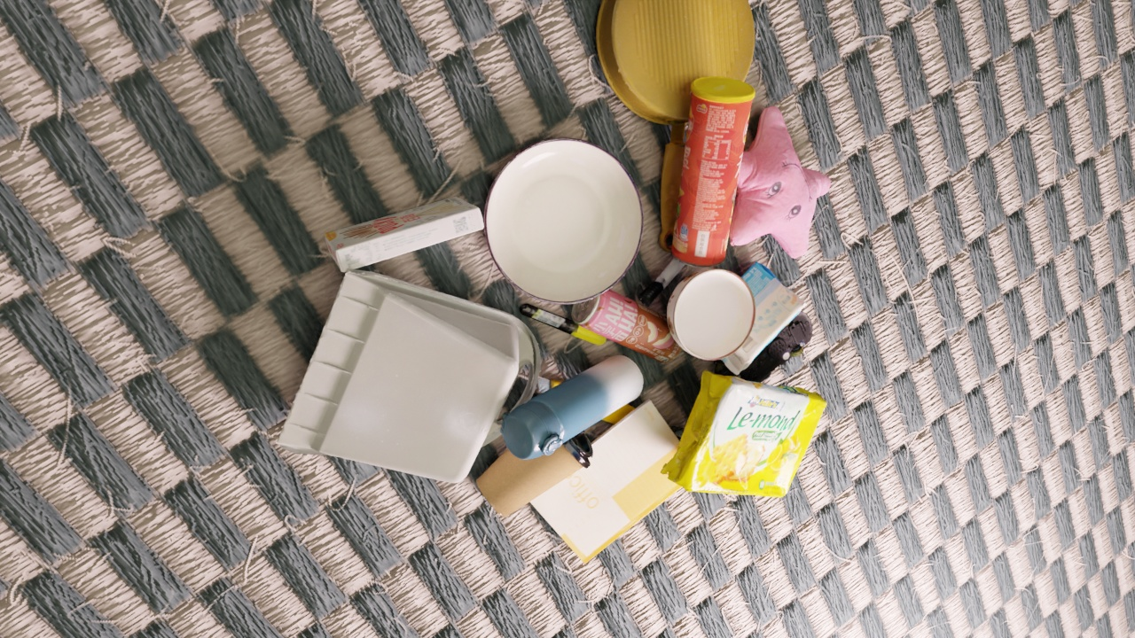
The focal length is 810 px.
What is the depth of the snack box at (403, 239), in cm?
87.4
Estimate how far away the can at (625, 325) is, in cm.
103.3
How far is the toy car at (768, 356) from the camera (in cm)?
114.0
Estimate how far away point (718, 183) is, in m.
0.93
